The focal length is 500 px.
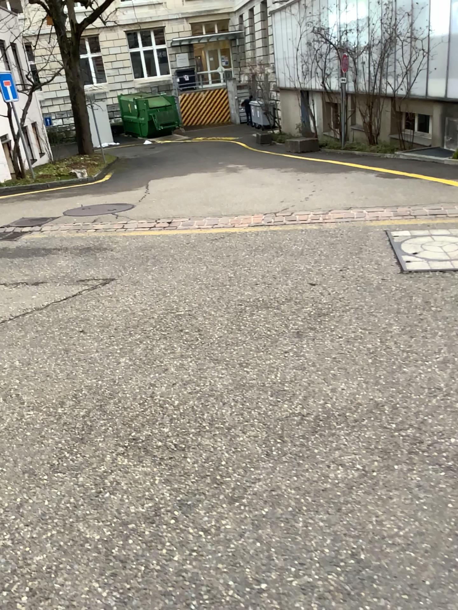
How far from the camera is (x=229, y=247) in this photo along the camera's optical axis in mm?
4852

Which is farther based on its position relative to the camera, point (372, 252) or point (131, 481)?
point (372, 252)

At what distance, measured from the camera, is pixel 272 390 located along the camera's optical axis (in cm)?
260

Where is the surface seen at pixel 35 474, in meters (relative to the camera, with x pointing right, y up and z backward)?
(-0.83, -0.76, -2.17)

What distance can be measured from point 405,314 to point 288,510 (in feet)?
5.92

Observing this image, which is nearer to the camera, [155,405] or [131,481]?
[131,481]

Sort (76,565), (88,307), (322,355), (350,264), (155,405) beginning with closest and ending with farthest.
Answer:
(76,565), (155,405), (322,355), (88,307), (350,264)

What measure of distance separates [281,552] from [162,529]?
17.4 inches

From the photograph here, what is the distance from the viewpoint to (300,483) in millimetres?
1990

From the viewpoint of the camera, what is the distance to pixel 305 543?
1.74 meters

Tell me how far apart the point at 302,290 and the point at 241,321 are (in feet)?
2.14

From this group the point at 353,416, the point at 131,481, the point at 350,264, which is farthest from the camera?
the point at 350,264

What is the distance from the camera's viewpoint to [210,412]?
2471mm

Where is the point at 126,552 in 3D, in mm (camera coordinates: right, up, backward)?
(-355, -891, -1763)

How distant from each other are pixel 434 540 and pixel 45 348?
2.46 m

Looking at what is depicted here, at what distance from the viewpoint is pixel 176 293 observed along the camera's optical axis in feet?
12.8

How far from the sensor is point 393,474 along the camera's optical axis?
2.00m

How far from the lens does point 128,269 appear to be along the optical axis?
4512 mm

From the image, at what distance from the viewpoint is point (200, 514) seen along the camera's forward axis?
1886 millimetres

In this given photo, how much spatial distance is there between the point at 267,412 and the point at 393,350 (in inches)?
35.6

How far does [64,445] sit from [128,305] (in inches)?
61.7

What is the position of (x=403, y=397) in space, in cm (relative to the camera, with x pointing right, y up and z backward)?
(86, -49, -246)
